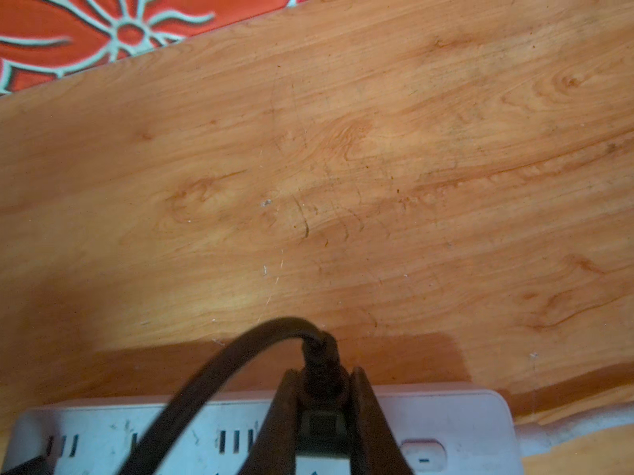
What distance separates pixel [373, 445] from the camera? Give it in millimetres.
~64 mm
Need to know if pixel [537, 34] is further from the camera than pixel [324, 432]. (Y/N)
Y
Can you measure pixel [261, 291] to the stiff plug near [321, 365]? Give it in millimetres.
~92 mm
Less than 200 mm from the camera: is that where pixel [344, 388] is? (Y/N)
Y
